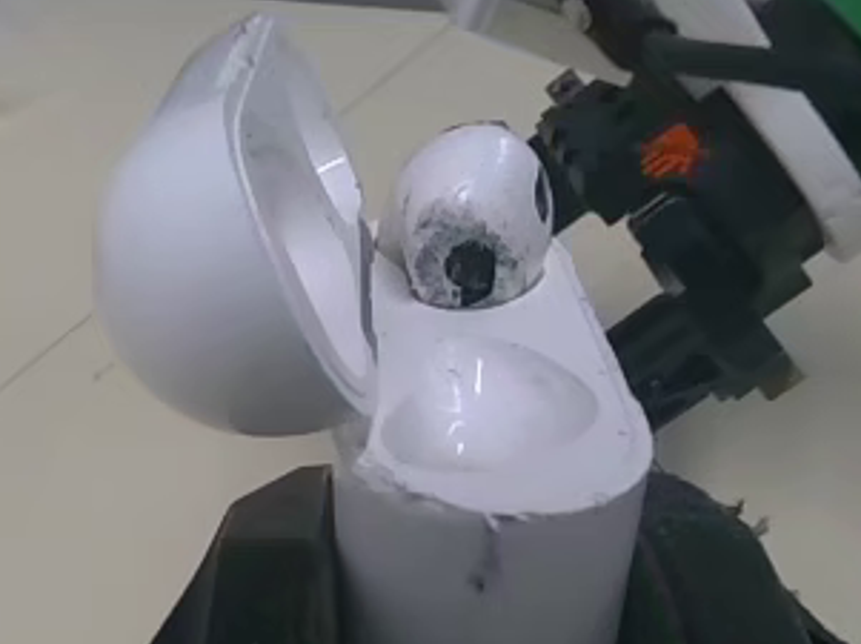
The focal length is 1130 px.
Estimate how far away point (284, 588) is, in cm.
7.1
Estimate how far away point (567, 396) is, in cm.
7.5
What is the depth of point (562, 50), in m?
0.208
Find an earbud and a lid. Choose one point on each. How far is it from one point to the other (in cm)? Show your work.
Earbud: pixel (470, 216), depth: about 8.2 cm
Lid: pixel (235, 241), depth: about 7.0 cm
Gap in the image plane: about 1.6 cm
Depth gap = 8.2 - 7.0 = 1.2 cm
Straight-line distance = sqrt(gap in the image plane^2 + depth gap^2) = sqrt(1.6^2 + 1.2^2) = 2.0 cm
